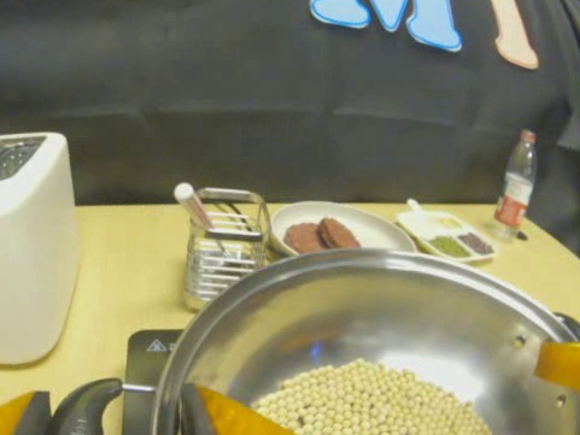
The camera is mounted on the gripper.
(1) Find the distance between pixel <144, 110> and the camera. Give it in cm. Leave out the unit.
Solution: 53.1
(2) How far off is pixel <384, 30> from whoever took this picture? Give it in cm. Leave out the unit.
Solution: 65.2
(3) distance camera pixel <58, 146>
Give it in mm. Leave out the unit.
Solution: 322
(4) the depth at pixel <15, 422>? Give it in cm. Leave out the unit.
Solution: 8.4
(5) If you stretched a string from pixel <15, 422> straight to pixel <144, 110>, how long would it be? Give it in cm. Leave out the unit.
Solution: 53.6
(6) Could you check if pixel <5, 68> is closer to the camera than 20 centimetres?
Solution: No.
